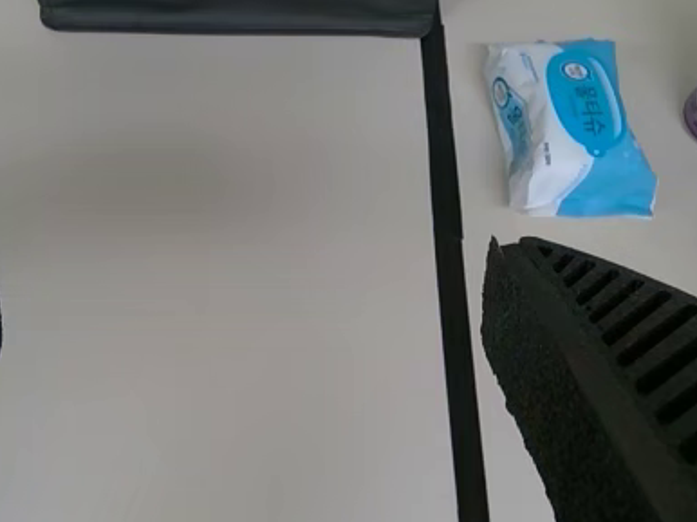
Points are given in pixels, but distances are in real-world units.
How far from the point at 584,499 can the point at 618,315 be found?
0.024 metres

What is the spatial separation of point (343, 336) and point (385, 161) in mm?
128

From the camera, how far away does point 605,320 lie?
0.094 meters

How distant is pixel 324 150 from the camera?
49.2cm

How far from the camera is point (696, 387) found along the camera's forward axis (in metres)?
0.081

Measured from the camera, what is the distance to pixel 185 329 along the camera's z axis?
437mm

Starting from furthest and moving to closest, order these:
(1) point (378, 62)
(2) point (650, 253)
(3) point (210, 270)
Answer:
(1) point (378, 62) > (2) point (650, 253) > (3) point (210, 270)

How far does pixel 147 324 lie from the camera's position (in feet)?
1.430

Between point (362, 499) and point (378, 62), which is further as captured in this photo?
point (378, 62)

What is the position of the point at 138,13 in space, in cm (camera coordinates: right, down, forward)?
(-15.5, -18.3, 50.2)

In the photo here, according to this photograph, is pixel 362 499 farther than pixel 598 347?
Yes

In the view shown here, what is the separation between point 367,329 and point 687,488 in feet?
1.245

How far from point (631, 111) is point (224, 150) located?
0.975 ft

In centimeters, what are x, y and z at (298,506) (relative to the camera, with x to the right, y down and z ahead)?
(-2.9, 13.8, 40.7)

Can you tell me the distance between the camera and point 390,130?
1.648ft

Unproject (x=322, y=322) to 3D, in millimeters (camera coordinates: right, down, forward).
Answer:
(-17, 38, 447)

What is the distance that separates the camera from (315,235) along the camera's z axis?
18.41 inches

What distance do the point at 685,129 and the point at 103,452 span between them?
0.453 meters

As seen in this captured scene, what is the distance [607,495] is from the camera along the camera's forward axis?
0.077 meters

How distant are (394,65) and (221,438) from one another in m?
0.291

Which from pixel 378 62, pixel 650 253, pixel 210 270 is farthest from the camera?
pixel 378 62

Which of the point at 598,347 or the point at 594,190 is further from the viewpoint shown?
the point at 594,190

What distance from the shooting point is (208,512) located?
1.317ft
